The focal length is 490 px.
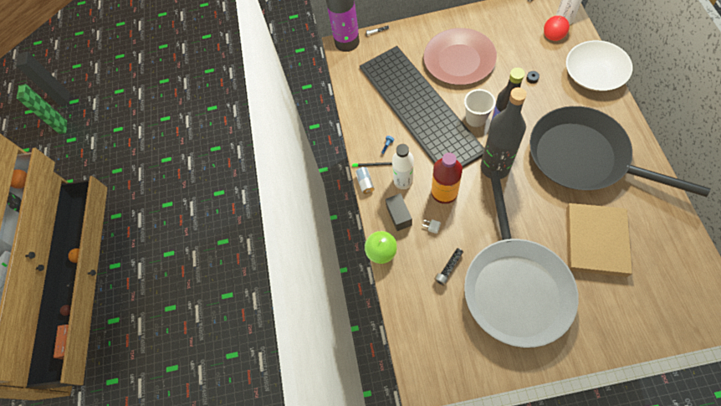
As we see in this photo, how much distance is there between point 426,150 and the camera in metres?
1.270

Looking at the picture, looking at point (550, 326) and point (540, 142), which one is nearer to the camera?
point (550, 326)

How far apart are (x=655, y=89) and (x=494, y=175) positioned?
0.591 m

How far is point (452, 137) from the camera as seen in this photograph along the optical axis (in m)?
1.274

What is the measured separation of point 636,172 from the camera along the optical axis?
3.792 ft

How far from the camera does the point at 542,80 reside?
134.1 cm

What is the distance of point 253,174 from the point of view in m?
2.400

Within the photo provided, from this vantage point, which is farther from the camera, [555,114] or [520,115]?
[555,114]

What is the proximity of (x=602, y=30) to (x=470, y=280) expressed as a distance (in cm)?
98.9

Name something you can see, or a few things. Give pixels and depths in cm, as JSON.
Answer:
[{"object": "pan", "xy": [590, 151], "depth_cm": 123.3}, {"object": "bolt", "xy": [448, 267], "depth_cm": 112.4}, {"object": "keyboard", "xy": [421, 108], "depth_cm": 132.1}, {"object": "plate", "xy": [460, 56], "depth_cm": 139.8}]

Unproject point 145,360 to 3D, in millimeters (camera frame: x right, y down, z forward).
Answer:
(-919, 671, 2068)

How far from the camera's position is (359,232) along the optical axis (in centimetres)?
221.9

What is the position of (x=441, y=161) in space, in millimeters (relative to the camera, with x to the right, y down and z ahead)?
(183, -93, 1103)

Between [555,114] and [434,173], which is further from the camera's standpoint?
[555,114]

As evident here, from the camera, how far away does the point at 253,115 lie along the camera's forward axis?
0.966 meters

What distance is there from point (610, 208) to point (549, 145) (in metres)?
0.218

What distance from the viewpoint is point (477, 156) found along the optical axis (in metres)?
1.247

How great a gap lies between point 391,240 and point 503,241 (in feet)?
0.839
